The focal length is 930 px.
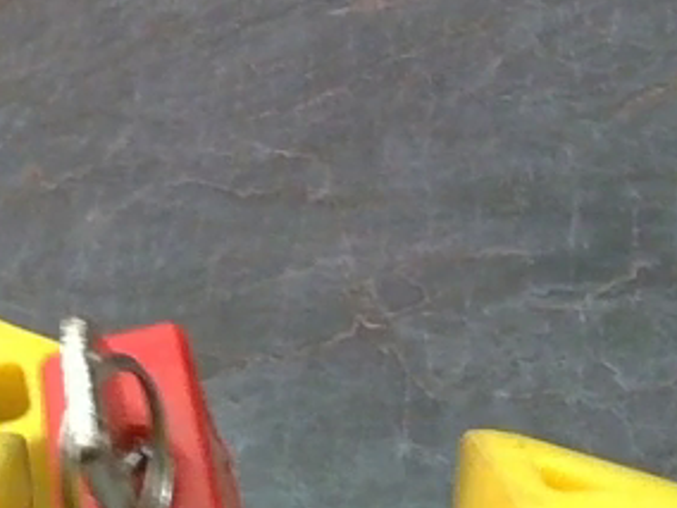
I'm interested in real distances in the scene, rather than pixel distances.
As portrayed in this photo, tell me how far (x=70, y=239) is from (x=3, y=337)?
36.2 centimetres

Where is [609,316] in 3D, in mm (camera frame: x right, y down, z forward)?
(86, 19, 317)

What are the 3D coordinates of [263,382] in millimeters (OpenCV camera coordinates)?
(-31, 51, 383)

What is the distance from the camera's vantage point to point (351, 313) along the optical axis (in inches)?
14.70

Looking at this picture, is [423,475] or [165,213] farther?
[165,213]

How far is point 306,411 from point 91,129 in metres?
0.246

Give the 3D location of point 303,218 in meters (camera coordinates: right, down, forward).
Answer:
(-0.016, -0.016, 0.408)

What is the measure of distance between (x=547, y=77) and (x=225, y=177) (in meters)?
0.161

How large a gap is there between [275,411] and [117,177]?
18.4 centimetres

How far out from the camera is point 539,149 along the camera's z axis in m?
0.356

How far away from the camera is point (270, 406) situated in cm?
37.7

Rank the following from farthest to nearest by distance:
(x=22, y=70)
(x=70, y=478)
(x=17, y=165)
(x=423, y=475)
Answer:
1. (x=22, y=70)
2. (x=17, y=165)
3. (x=423, y=475)
4. (x=70, y=478)

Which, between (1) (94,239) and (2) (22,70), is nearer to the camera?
(1) (94,239)

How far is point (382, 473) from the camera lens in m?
0.338

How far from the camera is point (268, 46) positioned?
0.471 metres

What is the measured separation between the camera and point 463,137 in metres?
0.377

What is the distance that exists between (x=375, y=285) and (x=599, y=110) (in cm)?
10.6

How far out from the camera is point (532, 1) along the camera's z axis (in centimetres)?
38.6

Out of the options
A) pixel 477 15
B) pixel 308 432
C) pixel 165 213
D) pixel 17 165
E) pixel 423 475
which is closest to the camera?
pixel 423 475

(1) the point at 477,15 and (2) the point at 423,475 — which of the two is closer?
(2) the point at 423,475

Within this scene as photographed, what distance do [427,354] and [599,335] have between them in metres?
0.061

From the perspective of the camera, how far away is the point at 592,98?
35.2 cm

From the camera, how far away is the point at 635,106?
0.341 meters
